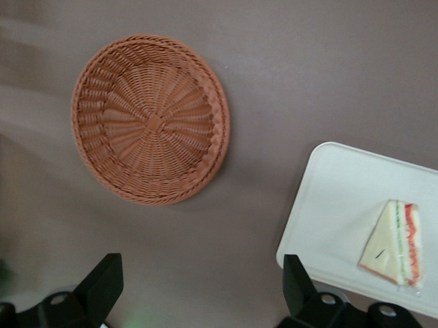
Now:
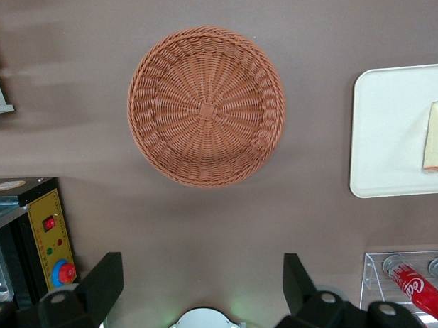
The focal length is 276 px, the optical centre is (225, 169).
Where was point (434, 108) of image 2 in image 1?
[388, 206]
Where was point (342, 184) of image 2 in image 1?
[271, 248]
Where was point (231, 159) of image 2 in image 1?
[164, 179]
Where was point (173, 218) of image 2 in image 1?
[93, 216]
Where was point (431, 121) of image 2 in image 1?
[381, 218]
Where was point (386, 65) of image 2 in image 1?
[351, 143]
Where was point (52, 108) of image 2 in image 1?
[12, 66]
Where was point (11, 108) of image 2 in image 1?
out of view
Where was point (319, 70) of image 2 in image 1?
[281, 123]
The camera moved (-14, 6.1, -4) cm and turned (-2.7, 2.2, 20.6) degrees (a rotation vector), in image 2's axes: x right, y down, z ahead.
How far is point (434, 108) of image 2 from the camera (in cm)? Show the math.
Match in image 1: (388, 206)
Lens distortion: small
Corrected for the turn = (388, 206) rotated by (2.7, -2.2, -20.6) degrees = (374, 136)
Parallax in x = 374 - 434 = -60 px
Pixels from centre = 374 - 225 = 149 px
Depth = (focal length * move right - pixels from centre * move ahead) / parallax = (276 * (-14) - 149 * (-4)) / (-60) = (-3864 - (-596)) / (-60) = -3268 / (-60) = 54.5 cm
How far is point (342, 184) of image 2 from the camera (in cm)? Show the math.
Match in image 1: (271, 248)
Lens distortion: small
Corrected for the turn = (271, 248) rotated by (2.7, -2.2, -20.6) degrees = (282, 215)
Parallax in x = 282 - 342 = -60 px
Pixels from centre = 282 - 225 = 57 px
Depth = (focal length * move right - pixels from centre * move ahead) / parallax = (276 * (-14) - 57 * (-4)) / (-60) = (-3864 - (-228)) / (-60) = -3636 / (-60) = 60.6 cm
